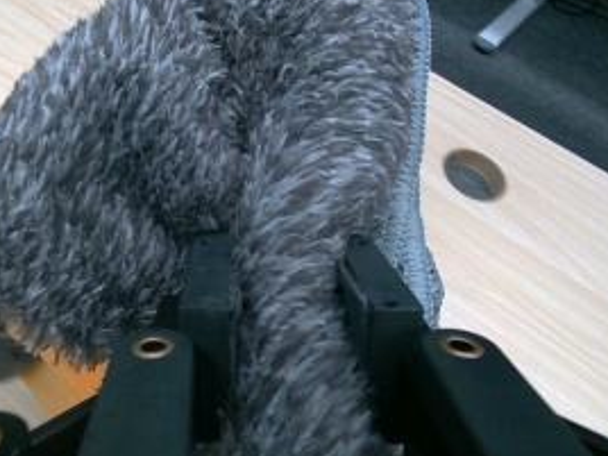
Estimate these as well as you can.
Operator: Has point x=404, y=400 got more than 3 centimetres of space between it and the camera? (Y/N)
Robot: Y
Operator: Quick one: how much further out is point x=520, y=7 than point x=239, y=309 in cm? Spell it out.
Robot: one hundred sixty-four centimetres
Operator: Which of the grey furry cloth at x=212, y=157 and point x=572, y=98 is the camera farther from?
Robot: point x=572, y=98
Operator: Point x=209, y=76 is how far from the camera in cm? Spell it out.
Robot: eleven centimetres
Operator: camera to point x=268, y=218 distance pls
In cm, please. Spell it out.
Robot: ten centimetres
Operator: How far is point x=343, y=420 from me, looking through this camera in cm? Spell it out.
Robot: eight centimetres
